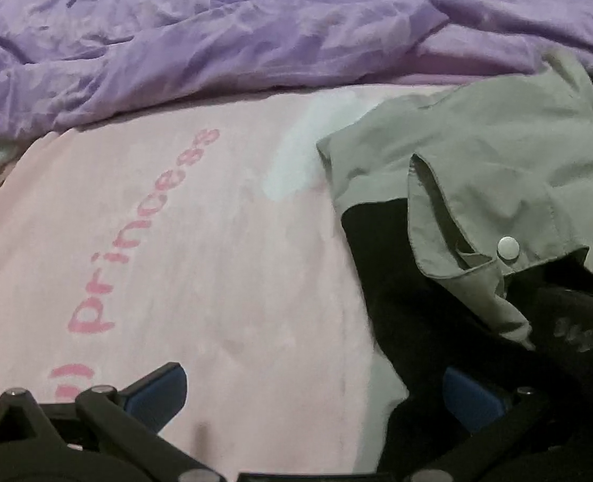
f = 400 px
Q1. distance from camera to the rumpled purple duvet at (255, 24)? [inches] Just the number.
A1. 14.4

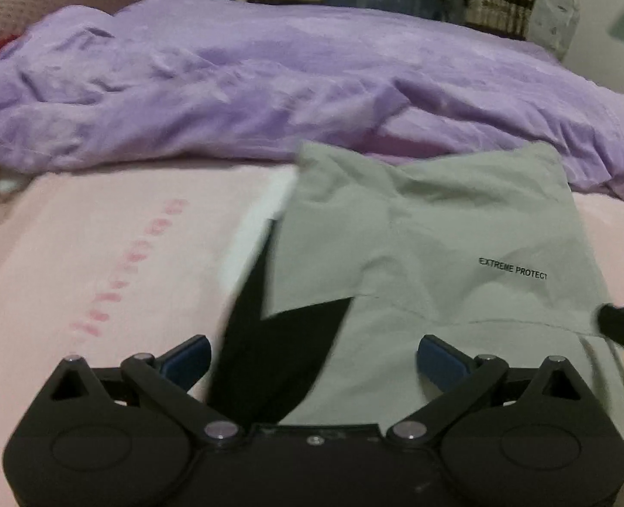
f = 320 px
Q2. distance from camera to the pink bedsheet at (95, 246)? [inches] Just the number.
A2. 9.8

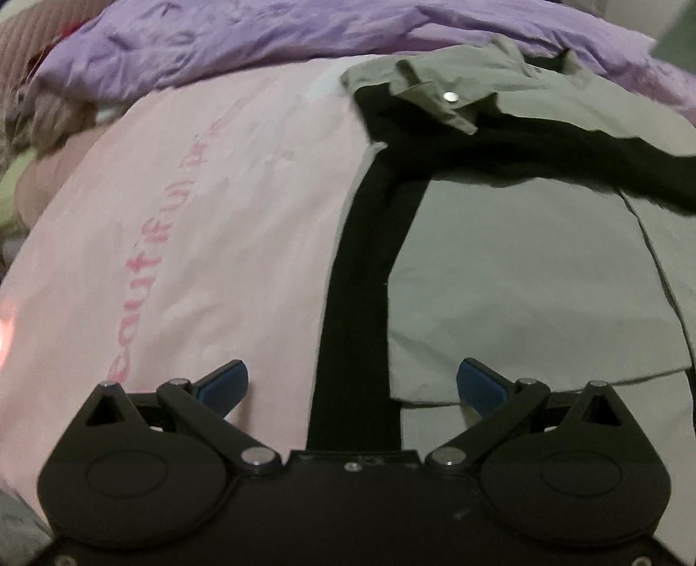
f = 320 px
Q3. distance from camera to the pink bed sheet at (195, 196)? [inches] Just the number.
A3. 9.3

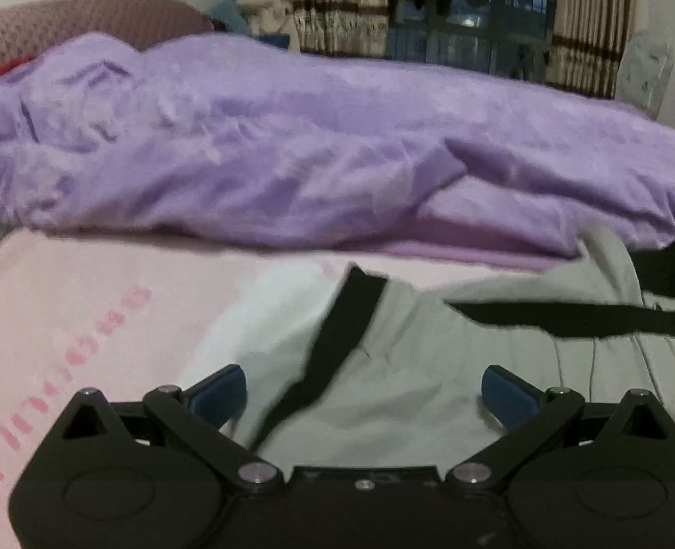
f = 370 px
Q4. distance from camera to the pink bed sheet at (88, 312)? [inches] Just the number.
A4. 8.8

